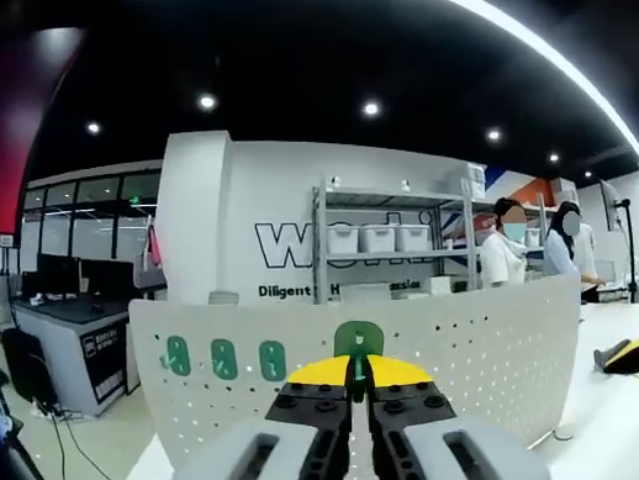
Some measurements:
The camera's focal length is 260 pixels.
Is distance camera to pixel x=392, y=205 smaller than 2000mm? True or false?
False
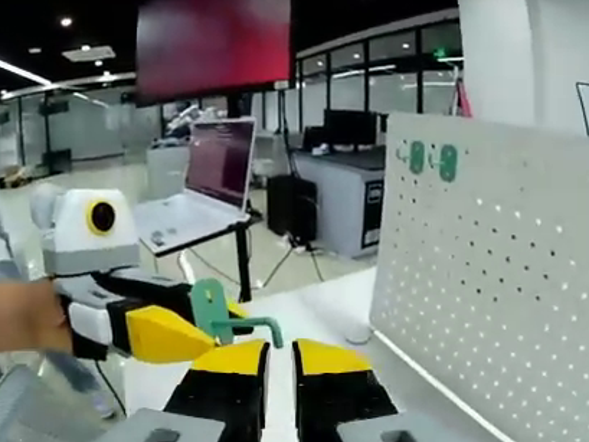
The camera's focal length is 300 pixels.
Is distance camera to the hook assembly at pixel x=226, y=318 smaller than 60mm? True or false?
False
